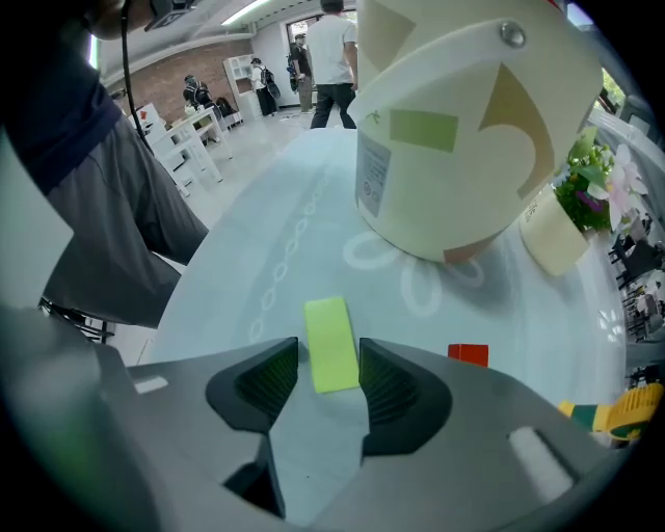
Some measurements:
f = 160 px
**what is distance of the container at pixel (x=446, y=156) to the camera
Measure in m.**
0.061

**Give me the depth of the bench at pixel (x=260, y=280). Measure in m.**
0.134

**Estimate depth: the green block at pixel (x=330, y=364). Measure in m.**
0.092

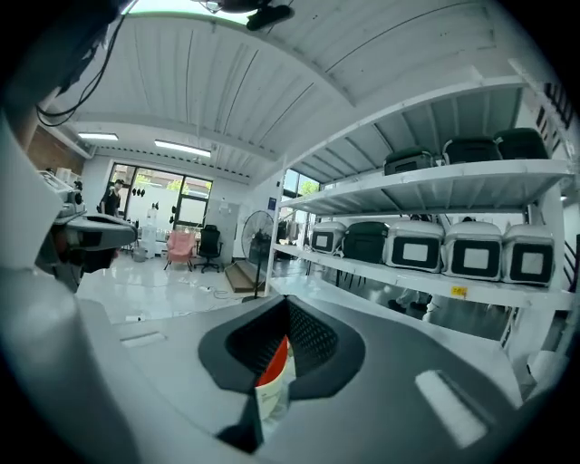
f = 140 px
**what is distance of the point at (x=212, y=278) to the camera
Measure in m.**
2.608

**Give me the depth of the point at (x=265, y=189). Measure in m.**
4.837

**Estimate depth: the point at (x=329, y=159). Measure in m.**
1.133

